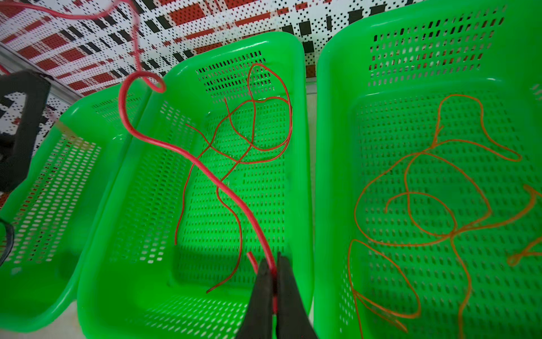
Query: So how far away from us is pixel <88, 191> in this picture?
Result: 425 mm
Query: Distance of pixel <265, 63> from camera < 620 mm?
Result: Yep
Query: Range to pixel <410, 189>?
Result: 227 mm
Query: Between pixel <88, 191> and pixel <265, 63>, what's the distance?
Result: 467 mm
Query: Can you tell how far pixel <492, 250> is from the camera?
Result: 184 mm
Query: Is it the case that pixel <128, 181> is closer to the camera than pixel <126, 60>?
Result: Yep
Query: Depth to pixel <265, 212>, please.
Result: 276 mm
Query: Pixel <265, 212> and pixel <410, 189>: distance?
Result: 186 mm
